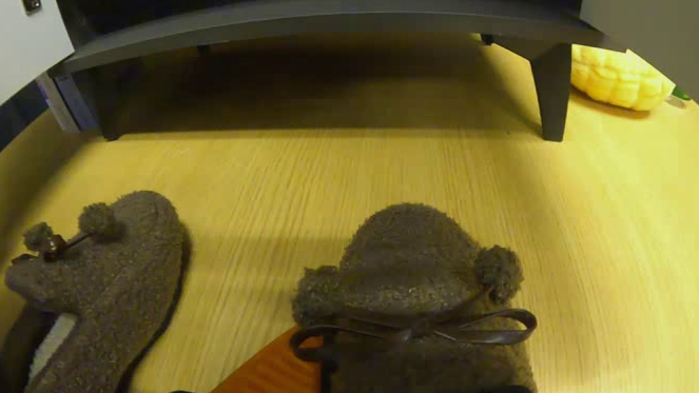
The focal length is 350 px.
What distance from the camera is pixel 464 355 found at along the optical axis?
0.307 ft

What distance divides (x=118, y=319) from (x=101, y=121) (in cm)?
30.4

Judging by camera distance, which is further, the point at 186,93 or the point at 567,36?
the point at 186,93

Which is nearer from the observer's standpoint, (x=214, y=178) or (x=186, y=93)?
(x=214, y=178)

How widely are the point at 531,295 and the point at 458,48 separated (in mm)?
389

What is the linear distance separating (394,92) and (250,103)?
16.1 centimetres

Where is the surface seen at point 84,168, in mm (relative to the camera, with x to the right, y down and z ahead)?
(-306, -29, 298)

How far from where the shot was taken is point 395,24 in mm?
192

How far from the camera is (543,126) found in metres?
0.269

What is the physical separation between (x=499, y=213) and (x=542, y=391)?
0.143 meters

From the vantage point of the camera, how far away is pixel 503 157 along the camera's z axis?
0.261m

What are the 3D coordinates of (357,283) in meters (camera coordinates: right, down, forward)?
(0.003, 0.039, 0.127)

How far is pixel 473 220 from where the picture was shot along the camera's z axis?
221 mm

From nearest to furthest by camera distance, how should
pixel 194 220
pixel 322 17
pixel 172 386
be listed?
pixel 172 386 < pixel 322 17 < pixel 194 220

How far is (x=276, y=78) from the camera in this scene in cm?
38.4

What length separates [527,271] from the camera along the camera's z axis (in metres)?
0.188

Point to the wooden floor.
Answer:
[645,220]

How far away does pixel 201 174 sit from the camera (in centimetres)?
27.7
